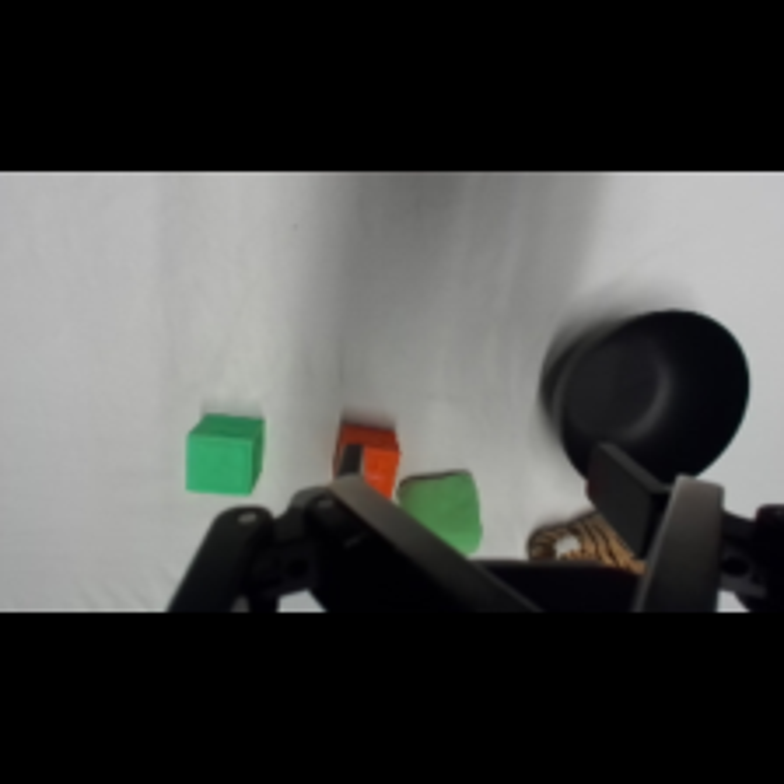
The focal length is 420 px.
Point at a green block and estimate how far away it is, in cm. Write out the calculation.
Position in the image: (225, 453)
Edges: (187, 456), (260, 456)
Size in pixels = 260 - 187 = 73 px
Real size: about 6.1 cm
Distance = focal length * real size / size in pixels = 420 * 6.1 / 73 = 35.1 cm
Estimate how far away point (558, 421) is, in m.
0.39
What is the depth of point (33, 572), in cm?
44.1
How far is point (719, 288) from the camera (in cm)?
42.1
